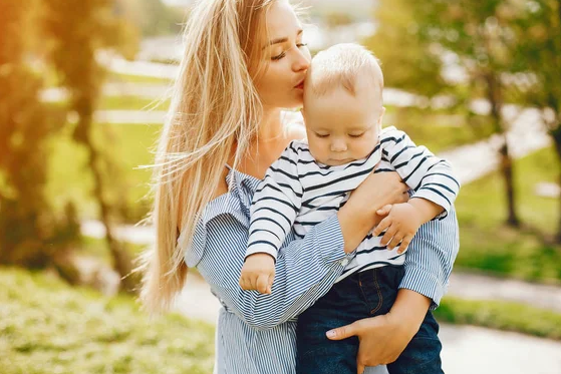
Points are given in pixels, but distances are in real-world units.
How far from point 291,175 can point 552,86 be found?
273 inches

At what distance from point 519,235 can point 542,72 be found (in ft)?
8.53

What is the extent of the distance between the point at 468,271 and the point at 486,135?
2571 mm

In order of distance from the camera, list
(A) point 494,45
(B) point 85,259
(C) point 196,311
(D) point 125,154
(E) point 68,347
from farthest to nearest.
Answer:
(D) point 125,154
(A) point 494,45
(B) point 85,259
(C) point 196,311
(E) point 68,347

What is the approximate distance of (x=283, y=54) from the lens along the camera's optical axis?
71.6 inches

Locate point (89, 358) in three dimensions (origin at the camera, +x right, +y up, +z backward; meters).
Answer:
(-1.19, -1.07, -3.63)

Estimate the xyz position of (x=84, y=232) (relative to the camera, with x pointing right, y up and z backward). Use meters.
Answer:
(-2.54, -0.59, -7.51)

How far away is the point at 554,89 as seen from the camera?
7568 millimetres

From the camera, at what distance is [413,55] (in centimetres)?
866

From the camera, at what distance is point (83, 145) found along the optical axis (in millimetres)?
5610

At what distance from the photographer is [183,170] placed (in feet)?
5.79

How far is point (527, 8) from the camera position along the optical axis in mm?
7851

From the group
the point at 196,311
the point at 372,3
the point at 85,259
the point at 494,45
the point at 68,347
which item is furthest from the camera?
the point at 372,3

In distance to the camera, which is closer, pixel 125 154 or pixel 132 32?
pixel 132 32

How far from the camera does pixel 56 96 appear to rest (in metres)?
6.09

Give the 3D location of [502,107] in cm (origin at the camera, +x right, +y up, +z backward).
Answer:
(338, 121, -879)

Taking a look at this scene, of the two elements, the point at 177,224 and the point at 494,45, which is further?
the point at 494,45

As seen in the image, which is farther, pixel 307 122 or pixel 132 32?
pixel 132 32

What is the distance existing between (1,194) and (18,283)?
1.25m

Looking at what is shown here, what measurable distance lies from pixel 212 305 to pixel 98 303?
1.20 metres

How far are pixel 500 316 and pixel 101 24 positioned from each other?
4356 mm

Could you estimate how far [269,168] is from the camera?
1.75m

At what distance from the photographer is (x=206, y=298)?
222 inches
